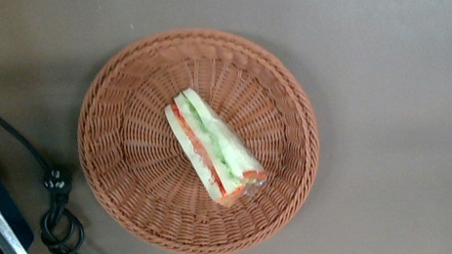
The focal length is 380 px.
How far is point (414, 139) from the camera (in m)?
0.514
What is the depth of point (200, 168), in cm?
41.9
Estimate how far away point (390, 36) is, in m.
0.467
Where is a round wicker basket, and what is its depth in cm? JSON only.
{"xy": [138, 199], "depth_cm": 51.4}
